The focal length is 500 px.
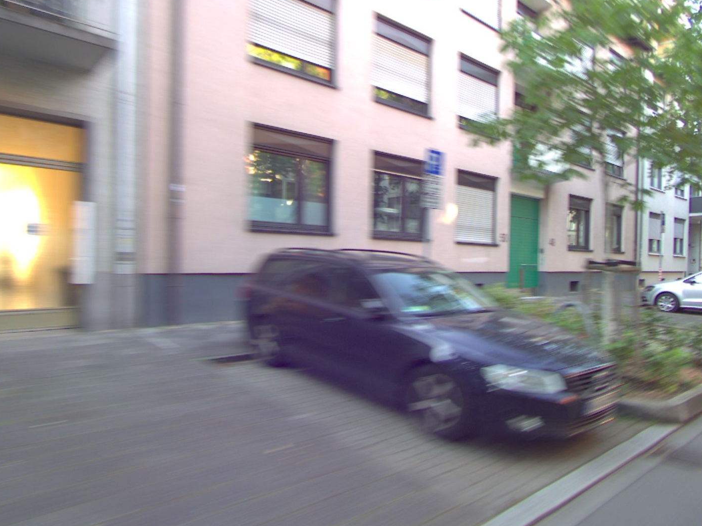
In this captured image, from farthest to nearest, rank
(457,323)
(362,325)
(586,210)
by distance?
(586,210) > (362,325) > (457,323)

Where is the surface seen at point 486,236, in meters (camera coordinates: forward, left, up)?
(14.61, -3.94, 0.73)

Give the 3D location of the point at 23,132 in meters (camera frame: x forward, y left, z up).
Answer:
(9.70, 6.52, 2.51)

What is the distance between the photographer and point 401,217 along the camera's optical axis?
1223 centimetres

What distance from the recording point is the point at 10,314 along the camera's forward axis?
7002mm

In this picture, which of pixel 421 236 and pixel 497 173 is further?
pixel 497 173

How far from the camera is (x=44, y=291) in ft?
23.8

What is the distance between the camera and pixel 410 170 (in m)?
12.2

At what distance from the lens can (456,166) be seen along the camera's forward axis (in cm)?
1335

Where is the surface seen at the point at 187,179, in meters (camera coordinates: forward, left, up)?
(8.30, 2.75, 1.35)

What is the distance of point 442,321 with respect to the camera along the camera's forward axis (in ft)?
14.5

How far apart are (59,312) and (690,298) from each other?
53.0 feet

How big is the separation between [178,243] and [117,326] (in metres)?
1.57

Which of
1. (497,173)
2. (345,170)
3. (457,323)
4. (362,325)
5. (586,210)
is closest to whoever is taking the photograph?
(457,323)

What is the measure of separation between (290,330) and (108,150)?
4255mm

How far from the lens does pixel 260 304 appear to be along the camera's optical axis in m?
6.50

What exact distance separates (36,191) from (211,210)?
8.59 ft

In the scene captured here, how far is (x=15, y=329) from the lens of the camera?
6.97 metres

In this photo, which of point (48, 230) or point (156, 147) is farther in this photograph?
point (156, 147)

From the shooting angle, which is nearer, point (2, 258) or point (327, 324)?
point (327, 324)

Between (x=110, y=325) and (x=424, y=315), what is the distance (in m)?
5.35

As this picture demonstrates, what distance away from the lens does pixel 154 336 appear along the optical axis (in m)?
7.17

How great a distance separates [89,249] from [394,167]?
22.9ft
